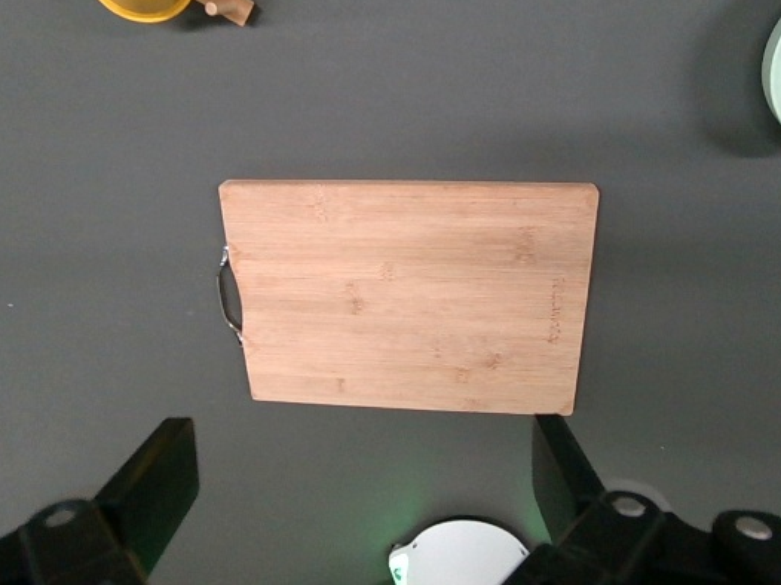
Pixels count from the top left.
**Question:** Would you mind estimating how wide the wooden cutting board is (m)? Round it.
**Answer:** 0.32

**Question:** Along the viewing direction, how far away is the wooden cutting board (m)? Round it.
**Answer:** 0.54

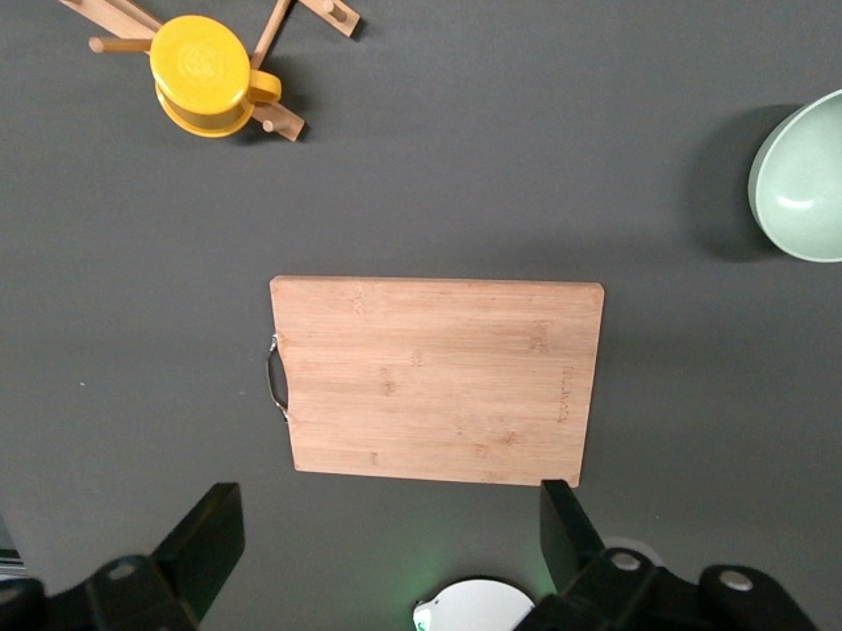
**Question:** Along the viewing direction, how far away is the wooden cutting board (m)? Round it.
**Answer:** 0.54

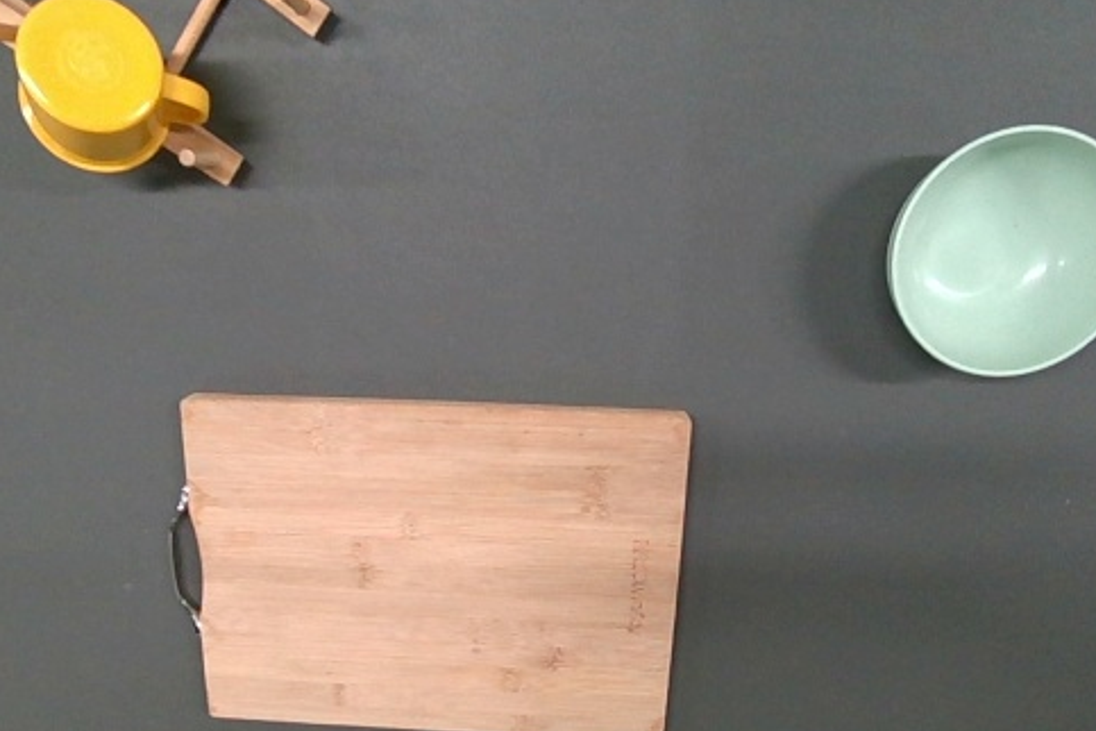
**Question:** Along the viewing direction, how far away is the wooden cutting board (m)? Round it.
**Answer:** 0.59

